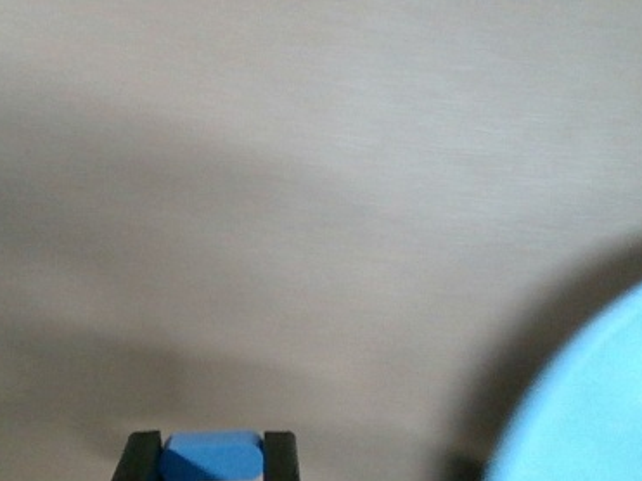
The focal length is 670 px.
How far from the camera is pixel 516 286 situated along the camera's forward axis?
0.217m

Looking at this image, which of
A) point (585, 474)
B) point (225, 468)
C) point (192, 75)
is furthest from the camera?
point (585, 474)

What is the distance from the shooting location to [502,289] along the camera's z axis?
0.217 m

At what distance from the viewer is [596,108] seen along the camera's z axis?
213 mm

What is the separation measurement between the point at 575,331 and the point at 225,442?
0.128m

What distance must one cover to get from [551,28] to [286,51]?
8.1cm

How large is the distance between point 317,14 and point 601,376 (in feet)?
0.461

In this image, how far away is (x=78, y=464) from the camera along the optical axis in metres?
0.211

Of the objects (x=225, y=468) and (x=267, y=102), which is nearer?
(x=225, y=468)

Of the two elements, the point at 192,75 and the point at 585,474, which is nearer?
the point at 192,75

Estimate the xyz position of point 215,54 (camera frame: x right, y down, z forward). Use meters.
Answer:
(-0.032, -0.056, 0.199)

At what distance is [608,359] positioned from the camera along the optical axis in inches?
8.38

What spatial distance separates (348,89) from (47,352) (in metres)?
0.125

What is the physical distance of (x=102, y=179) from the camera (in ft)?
0.656

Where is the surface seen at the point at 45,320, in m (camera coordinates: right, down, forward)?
(-0.087, 0.025, 0.204)

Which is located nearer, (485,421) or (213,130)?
(213,130)

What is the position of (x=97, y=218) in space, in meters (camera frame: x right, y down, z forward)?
(-0.069, -0.007, 0.201)

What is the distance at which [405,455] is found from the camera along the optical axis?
0.221 meters

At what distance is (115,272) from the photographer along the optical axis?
204 mm

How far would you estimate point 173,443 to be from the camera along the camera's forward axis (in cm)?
14.2

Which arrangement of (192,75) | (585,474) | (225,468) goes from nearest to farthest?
(225,468) → (192,75) → (585,474)

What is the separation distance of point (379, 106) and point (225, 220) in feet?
0.192

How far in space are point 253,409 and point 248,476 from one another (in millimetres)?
73
